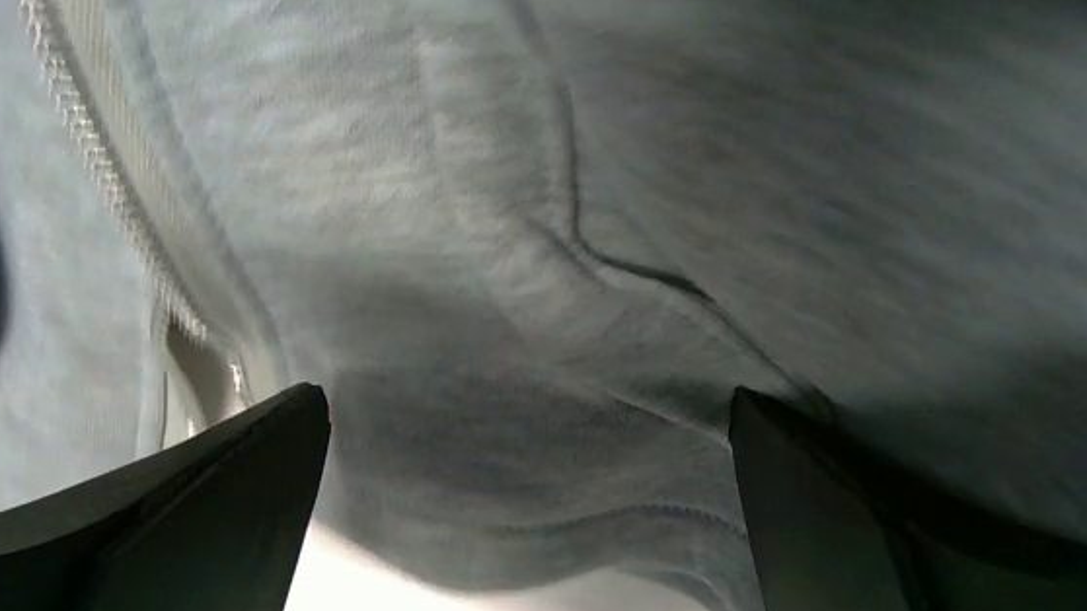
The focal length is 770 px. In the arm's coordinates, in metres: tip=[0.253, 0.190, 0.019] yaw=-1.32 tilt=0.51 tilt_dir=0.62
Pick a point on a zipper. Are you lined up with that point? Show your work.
Zipper: pixel (135, 203)
Spot straight below the gripper: (529, 405)
Gap right in the picture ≈ -0.081 m
Gap up in the picture ≈ 0.035 m
Picture right, in the arm's axes = (cos(yaw), sin(yaw)) = (cos(-1.32), sin(-1.32)) = (0.248, -0.969)
Picture up, in the arm's axes = (-sin(yaw), cos(yaw)) = (0.969, 0.248)
Move = gap right × picture right + gap up × picture up = -0.081 × (0.248, -0.969) + 0.035 × (0.969, 0.248) = (0.014, 0.087) m
Goal = tip + move = (0.253, 0.190) + (0.014, 0.087) = (0.267, 0.277) m
Distance to move = √(0.014² + 0.087²) = 0.088 m
Lined up (within 0.02 m)? 0.088 ≥ 0.02, so no
